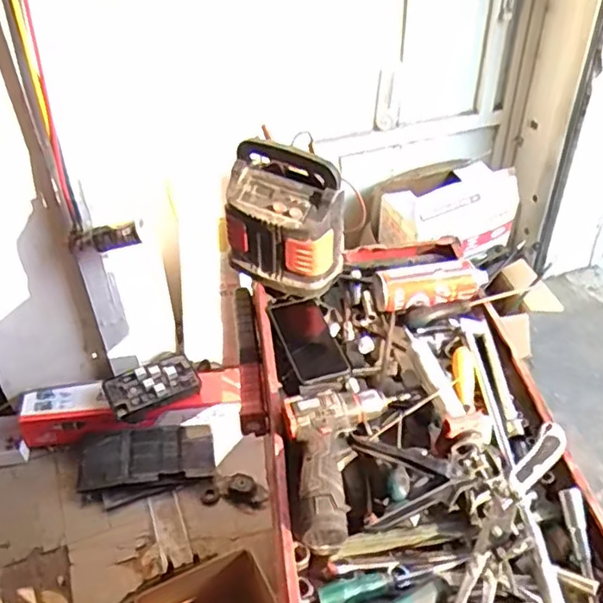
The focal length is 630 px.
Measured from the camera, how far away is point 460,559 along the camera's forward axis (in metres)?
0.754

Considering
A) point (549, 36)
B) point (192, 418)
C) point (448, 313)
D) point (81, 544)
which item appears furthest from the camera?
point (549, 36)

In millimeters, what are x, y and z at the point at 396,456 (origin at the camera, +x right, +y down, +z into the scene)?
(118, 193, 786)

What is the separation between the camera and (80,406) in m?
1.702

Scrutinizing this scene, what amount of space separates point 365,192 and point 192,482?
3.428 ft

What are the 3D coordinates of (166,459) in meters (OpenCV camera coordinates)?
(-0.351, 0.411, 1.651)

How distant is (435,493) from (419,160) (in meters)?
1.571

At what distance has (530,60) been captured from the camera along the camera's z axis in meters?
2.023

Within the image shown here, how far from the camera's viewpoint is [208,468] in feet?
5.491

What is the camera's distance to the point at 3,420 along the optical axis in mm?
1724

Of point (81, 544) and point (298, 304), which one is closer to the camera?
point (298, 304)

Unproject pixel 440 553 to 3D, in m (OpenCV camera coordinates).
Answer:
(0.167, 0.304, 0.763)

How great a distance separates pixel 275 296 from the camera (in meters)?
1.069

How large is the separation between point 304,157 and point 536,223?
1.413 meters

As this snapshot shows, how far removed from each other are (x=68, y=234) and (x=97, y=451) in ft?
1.941

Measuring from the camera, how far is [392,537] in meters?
0.747

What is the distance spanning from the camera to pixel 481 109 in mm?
2095

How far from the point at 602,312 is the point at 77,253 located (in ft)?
5.480

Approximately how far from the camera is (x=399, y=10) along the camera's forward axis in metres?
1.804

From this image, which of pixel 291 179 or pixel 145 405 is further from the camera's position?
pixel 145 405

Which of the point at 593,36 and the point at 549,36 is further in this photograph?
the point at 549,36

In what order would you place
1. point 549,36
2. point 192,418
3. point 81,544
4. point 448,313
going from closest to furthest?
point 448,313 < point 81,544 < point 192,418 < point 549,36

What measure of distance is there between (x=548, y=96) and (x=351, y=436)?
5.508 ft
